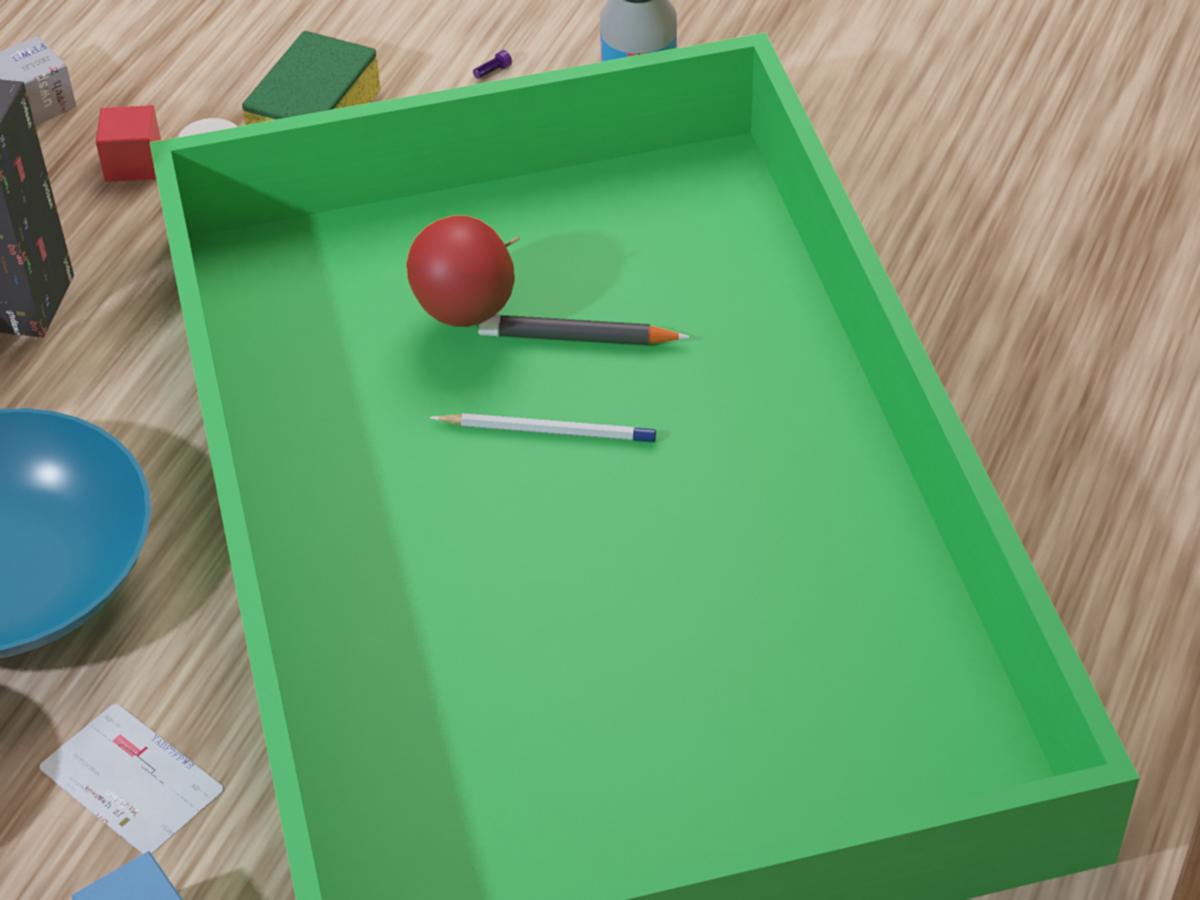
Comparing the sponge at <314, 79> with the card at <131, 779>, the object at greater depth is the sponge.
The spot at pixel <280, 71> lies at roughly 1.5 m from the camera.
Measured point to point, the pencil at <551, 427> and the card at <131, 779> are 0.3 m apart.
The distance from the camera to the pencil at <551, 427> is 1.3 m.
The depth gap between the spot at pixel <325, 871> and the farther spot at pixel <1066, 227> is 0.3 m.
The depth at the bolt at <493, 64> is 1.6 m.
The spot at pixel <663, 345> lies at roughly 1.4 m from the camera.
